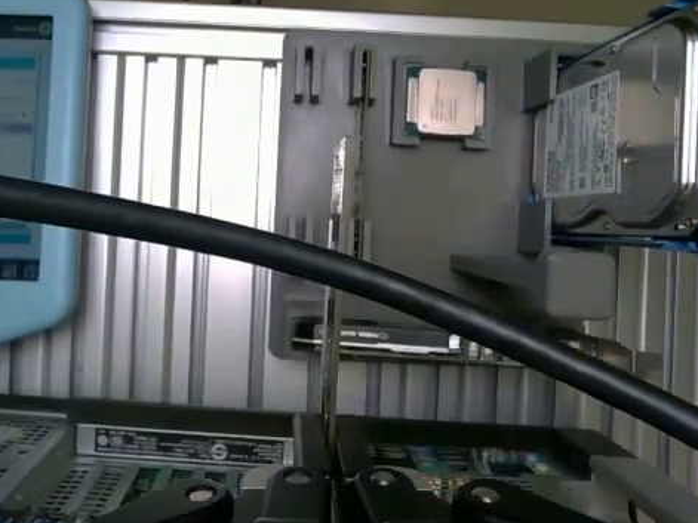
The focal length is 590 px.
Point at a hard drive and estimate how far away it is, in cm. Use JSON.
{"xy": [633, 125], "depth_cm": 27.5}
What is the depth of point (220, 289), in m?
0.389
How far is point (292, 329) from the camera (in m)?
0.320
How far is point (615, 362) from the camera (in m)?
0.270
